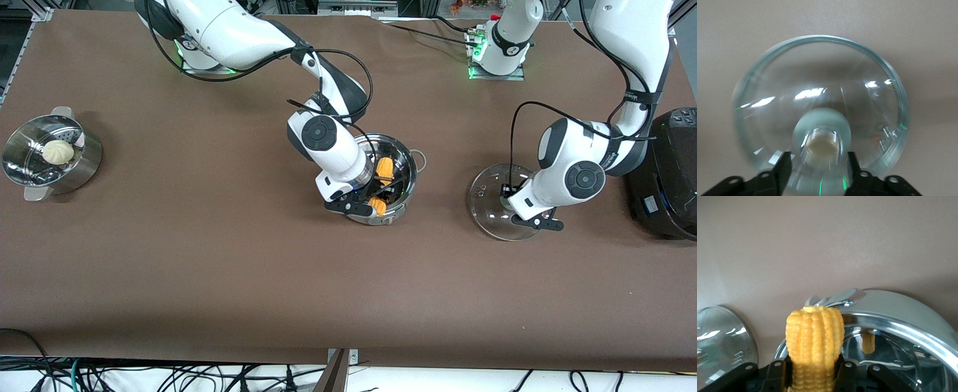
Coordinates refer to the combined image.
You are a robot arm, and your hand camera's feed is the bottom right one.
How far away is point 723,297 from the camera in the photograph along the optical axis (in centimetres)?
41.9

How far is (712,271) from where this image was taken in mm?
417

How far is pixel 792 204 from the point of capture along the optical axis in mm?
296

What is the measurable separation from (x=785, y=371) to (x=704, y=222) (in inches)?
18.32

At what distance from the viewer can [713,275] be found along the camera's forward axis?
16.42 inches

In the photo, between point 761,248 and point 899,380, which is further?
point 761,248

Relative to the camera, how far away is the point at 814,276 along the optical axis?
0.306 meters

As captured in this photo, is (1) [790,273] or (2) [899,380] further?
(1) [790,273]

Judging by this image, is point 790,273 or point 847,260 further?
point 790,273

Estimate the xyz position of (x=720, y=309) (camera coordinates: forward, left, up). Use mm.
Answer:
(397, 274, -38)

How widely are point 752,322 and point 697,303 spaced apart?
21.1 cm

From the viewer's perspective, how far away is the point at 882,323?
0.475 ft

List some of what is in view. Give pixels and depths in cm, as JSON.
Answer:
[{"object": "corn", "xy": [815, 334], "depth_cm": 12.3}, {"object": "pot", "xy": [909, 332], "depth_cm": 13.8}]

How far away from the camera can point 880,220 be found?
24.5cm

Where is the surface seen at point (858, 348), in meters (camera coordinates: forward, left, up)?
(0.228, -0.044, -0.078)

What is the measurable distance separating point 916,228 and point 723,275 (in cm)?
43.9

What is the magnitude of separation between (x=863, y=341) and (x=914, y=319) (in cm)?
8.1

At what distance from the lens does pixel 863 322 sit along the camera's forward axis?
0.493 feet
